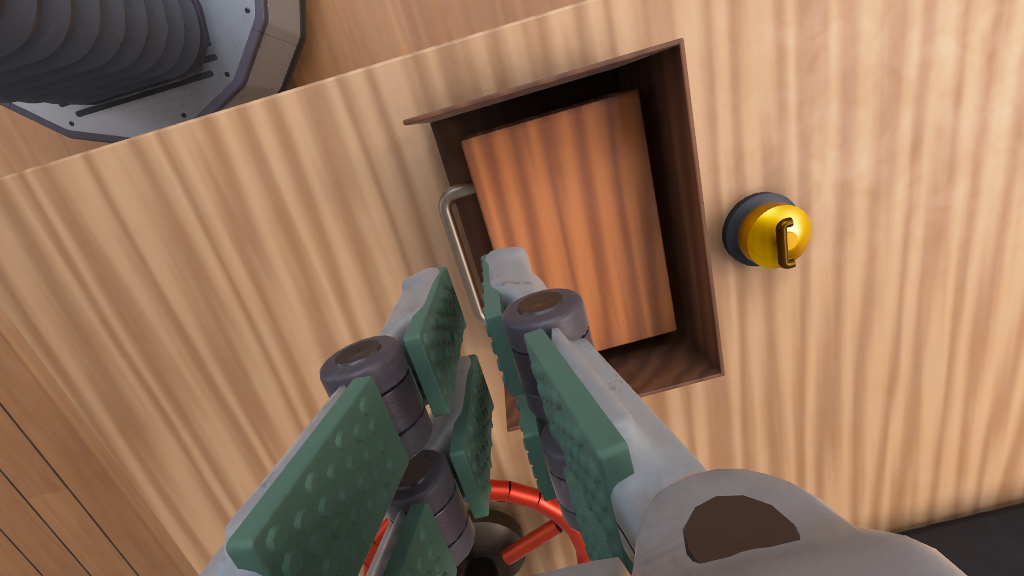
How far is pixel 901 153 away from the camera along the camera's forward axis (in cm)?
40.9

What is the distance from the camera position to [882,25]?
1.220ft

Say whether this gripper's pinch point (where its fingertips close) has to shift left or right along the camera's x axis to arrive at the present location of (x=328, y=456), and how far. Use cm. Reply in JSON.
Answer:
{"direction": "left", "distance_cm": 2.0}

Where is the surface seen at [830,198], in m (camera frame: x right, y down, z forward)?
(0.290, -0.081, 0.420)

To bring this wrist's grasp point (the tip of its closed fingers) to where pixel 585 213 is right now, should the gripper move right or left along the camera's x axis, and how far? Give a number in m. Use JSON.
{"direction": "right", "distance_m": 0.058}

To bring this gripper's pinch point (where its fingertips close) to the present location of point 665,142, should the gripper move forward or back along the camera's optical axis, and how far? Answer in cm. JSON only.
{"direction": "forward", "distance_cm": 18.3}

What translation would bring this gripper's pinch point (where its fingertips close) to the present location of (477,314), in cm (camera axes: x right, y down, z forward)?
(-2.1, 0.1, 24.7)

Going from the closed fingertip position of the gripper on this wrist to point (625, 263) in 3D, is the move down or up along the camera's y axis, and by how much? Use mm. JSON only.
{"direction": "up", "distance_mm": 38}

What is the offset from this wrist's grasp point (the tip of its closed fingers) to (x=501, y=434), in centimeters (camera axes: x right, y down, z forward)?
(-0.4, 13.6, 36.4)

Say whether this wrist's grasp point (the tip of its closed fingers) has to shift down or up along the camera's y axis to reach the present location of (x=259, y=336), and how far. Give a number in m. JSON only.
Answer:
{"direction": "down", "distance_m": 0.026}

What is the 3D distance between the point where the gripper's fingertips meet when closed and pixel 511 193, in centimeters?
20.6

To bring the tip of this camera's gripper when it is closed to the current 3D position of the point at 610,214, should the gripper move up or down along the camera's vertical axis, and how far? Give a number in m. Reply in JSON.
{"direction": "up", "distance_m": 0.072}

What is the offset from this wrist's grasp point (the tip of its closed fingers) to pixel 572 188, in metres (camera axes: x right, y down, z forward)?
(0.048, -0.089, 0.189)

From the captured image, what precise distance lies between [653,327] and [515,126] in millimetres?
182

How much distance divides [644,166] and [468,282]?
0.15m

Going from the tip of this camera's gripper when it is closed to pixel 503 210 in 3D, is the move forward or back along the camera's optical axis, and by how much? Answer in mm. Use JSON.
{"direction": "forward", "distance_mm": 192}

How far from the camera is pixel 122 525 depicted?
1455 millimetres

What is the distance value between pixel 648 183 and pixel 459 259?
0.15 metres

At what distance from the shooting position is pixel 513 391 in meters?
0.10

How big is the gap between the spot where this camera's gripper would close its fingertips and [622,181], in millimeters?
227
